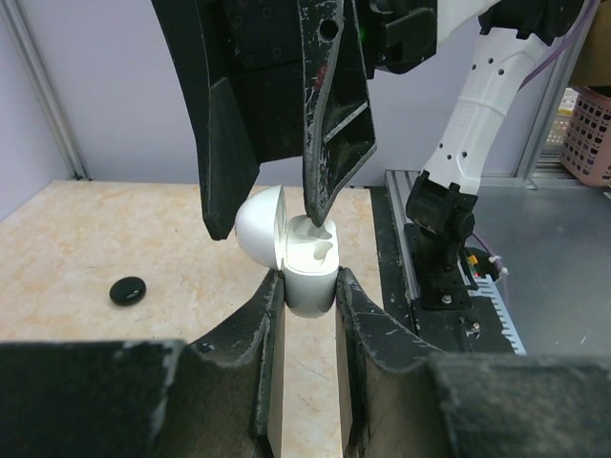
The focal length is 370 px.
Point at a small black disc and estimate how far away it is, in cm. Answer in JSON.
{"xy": [128, 290], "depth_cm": 52.9}
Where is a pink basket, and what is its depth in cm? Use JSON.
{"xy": [587, 119], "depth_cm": 75.2}
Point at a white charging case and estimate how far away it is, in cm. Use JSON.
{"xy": [310, 272], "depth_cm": 12.8}
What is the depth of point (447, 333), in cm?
48.3
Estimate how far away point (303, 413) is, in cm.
40.3
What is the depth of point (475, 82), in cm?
44.5
